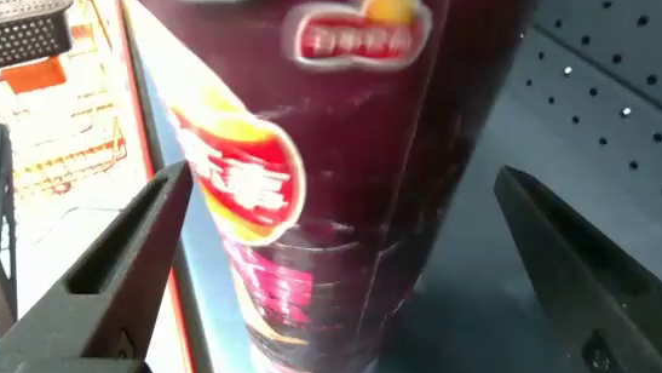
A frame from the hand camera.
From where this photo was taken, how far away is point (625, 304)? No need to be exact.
8 centimetres.

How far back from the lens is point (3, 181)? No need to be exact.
41 centimetres.

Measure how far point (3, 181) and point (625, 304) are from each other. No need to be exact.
52 centimetres.

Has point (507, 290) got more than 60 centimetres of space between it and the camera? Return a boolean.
False

